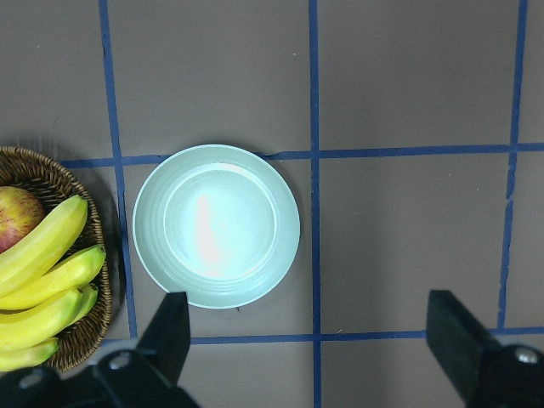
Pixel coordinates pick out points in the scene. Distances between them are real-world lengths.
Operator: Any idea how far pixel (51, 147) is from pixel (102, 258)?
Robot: 153mm.
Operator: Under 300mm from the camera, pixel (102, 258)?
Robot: No.
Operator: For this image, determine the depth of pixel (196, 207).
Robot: 479mm.
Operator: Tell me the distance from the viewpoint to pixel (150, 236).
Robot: 478mm.
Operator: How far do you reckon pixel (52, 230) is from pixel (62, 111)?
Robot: 146mm.
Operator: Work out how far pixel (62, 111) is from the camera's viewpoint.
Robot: 468mm.
